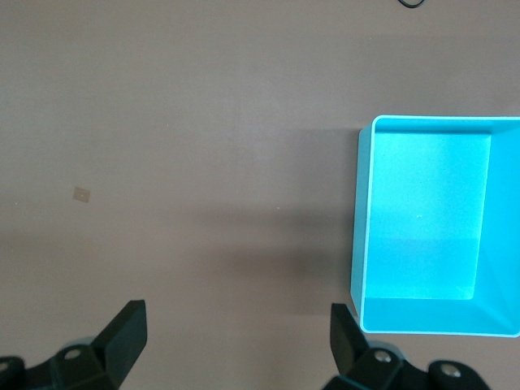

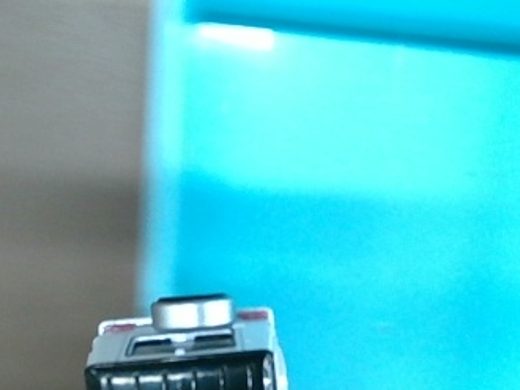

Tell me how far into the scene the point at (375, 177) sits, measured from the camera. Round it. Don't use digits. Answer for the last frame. twelve inches
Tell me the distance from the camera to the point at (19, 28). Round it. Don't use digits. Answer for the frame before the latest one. twenty-one inches
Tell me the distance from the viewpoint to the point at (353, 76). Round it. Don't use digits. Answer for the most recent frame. twelve inches
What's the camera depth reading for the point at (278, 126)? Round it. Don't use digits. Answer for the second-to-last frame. twenty-one inches
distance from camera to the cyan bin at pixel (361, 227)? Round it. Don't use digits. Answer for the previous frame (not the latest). nineteen inches
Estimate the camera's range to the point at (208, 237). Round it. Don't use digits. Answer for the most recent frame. twelve inches
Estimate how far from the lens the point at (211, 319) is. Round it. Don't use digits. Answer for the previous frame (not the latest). twenty-three inches
